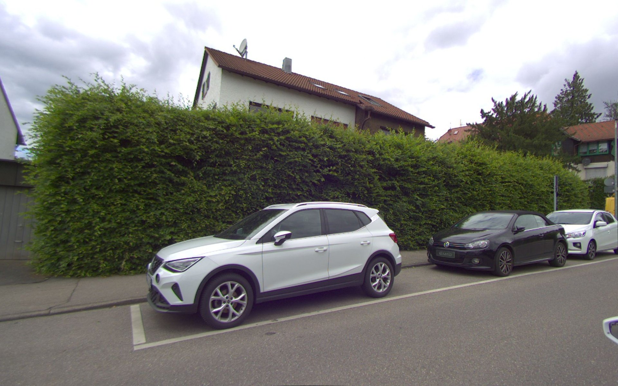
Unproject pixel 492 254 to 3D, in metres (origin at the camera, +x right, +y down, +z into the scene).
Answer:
(3.94, 1.24, 6.90)

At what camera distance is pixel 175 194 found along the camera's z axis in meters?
7.39

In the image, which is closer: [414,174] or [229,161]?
[229,161]

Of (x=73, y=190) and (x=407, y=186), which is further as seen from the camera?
(x=407, y=186)

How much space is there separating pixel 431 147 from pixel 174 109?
936 cm

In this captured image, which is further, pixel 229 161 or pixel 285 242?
pixel 229 161

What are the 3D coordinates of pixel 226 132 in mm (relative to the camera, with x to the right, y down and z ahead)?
(-2189, -1574, 8187)

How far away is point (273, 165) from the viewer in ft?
27.9

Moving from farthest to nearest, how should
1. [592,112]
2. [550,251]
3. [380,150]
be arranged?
[592,112]
[380,150]
[550,251]

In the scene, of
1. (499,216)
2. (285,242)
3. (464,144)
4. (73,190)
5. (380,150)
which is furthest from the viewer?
(464,144)

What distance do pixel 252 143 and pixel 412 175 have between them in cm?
584

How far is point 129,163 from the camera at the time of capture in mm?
7171

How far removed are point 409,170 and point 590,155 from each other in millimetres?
40896

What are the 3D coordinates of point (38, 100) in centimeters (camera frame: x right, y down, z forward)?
(-679, -226, 788)

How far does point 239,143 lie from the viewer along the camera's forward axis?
825 cm

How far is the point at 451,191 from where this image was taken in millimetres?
11930

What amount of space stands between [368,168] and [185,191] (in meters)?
5.42

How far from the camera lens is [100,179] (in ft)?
22.8

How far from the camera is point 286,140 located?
9.03 m

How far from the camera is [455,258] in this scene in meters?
7.11

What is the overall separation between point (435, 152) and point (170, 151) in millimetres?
9243

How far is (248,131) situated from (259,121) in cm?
43

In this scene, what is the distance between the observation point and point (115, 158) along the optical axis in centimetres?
708
